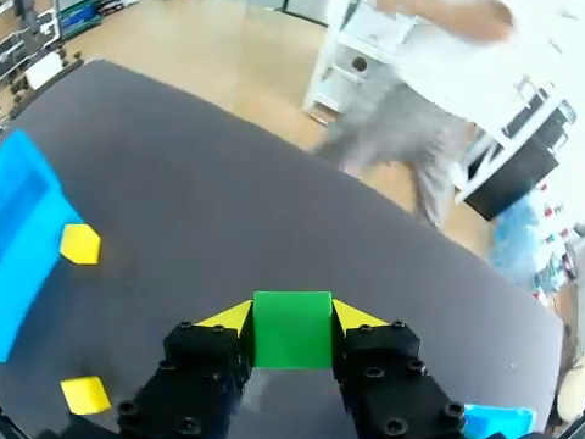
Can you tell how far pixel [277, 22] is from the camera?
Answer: ~209.3cm
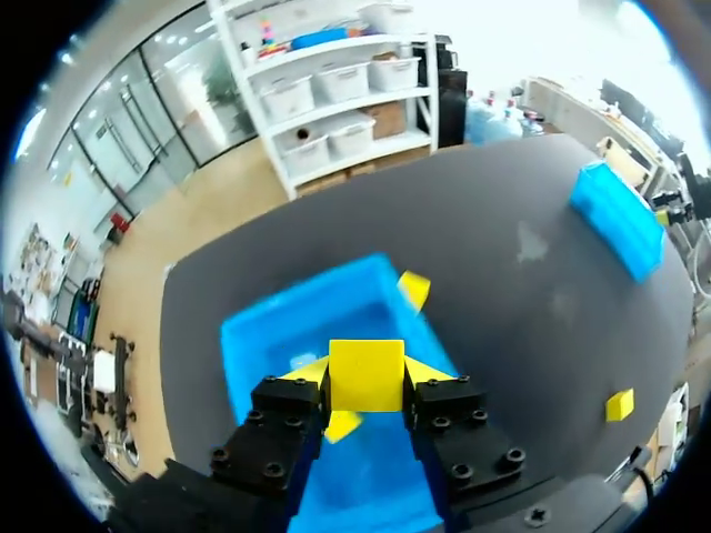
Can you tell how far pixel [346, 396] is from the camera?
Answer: ~9.8cm
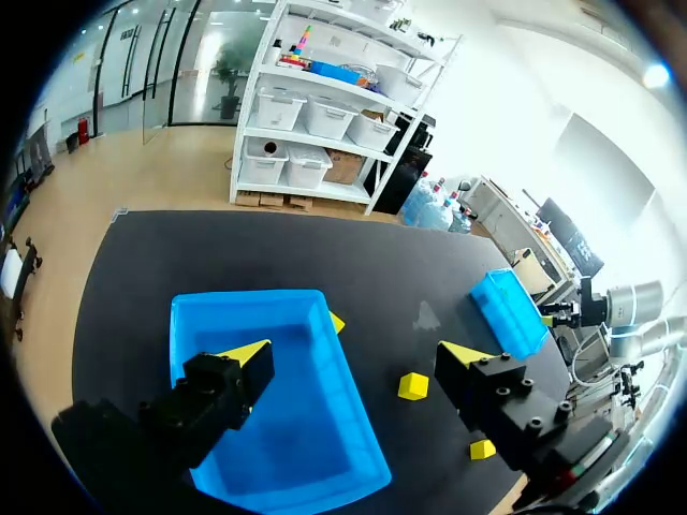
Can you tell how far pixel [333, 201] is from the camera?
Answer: ~182.1cm
